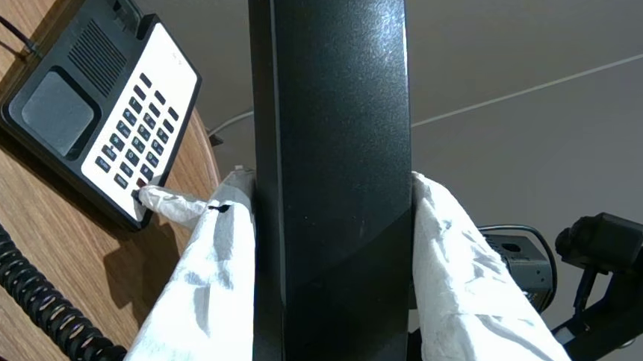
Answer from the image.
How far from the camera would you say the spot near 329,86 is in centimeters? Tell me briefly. 13.5 centimetres.
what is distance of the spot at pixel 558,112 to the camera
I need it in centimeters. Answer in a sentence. It's about 107.0 centimetres away.
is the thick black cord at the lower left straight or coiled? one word Coiled
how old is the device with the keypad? Can't tell its age from the photo.
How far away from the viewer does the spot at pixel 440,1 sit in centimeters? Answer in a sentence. The camera is 78.0 centimetres from the spot at pixel 440,1.
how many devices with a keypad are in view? There is one device with a keypad.
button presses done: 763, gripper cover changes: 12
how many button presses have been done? 763 button presses have been done.
